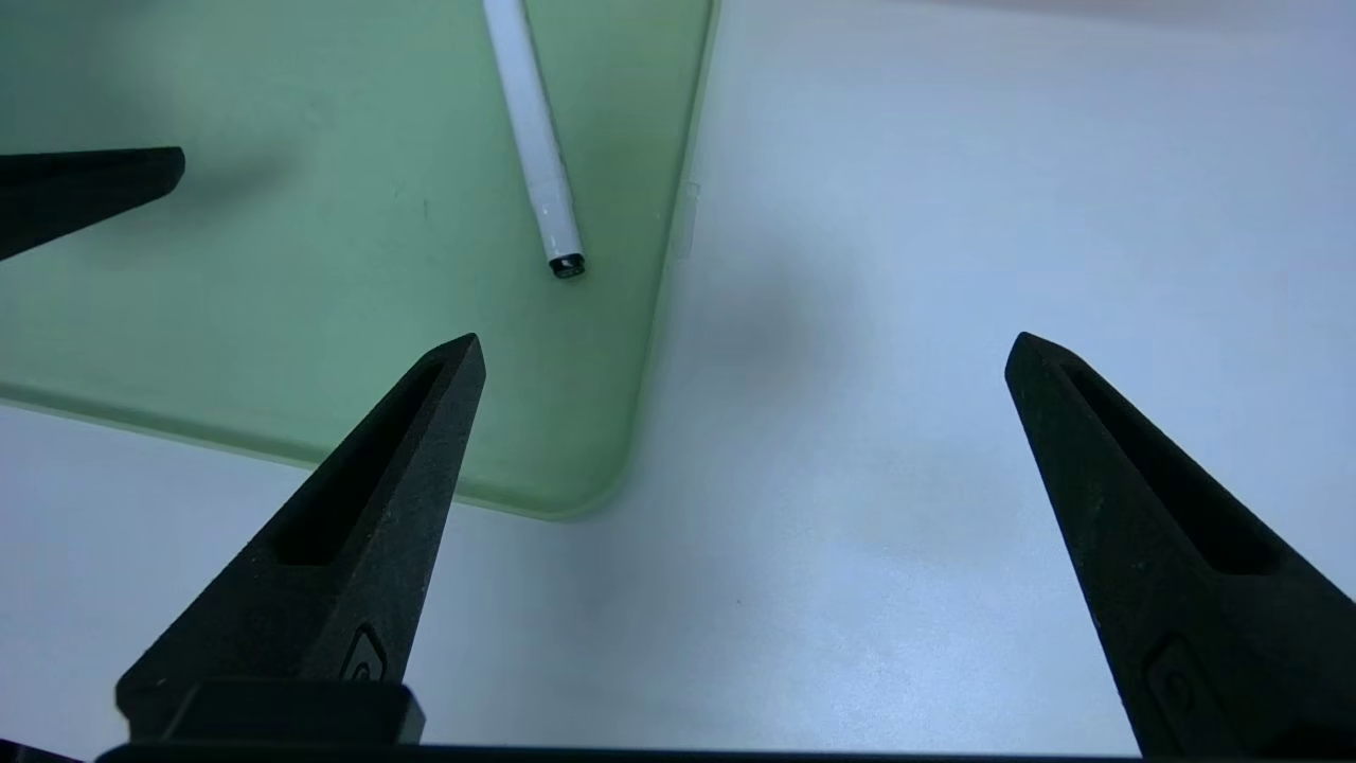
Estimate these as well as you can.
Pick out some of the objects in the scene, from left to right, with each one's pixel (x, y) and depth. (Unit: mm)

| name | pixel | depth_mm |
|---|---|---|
| green tray | [351, 203] | 289 |
| white marker | [510, 32] | 270 |

